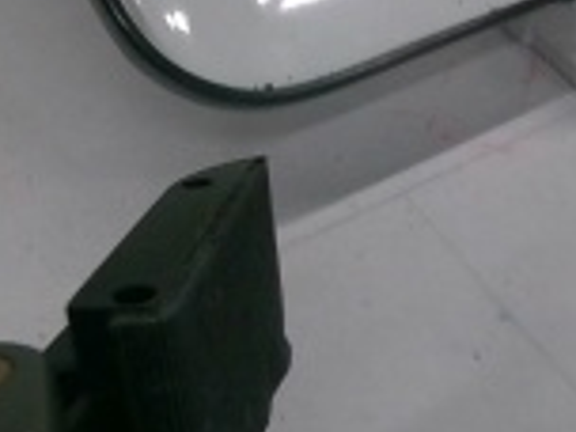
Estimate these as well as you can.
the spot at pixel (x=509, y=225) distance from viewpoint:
0.20 metres
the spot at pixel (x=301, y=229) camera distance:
0.20 metres
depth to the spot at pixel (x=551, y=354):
0.17 metres
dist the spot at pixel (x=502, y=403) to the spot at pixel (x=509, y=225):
0.05 metres
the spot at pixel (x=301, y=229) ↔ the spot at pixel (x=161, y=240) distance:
0.11 metres
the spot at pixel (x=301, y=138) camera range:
0.22 metres
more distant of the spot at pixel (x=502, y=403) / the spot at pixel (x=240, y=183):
the spot at pixel (x=502, y=403)
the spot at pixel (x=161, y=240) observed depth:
0.10 metres
